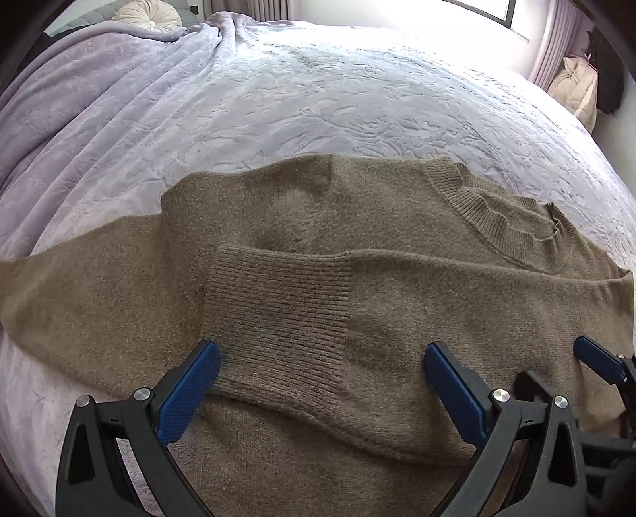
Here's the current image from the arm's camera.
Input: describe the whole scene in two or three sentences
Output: A brown knit sweater lies on a bed with a pale, textured cover, one sleeve laid across its front. Black gripper jaws with blue pads reach in from the bottom of the frame. A round pleated cushion, a curtain and some hanging items are visible in the background.
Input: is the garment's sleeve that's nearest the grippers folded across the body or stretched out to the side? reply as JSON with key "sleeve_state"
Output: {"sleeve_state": "folded across the body"}
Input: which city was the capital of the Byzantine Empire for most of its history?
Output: Constantinople was its capital for most of its history.
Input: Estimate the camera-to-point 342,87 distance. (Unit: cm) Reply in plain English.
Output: Point 342,87 has a depth from the camera of 26.6 cm.
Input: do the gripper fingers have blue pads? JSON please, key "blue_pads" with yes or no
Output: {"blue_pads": "yes"}
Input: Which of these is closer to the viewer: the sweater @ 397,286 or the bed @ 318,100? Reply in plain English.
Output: Of the sweater @ 397,286 and the bed @ 318,100, nearest the camera position is the sweater.
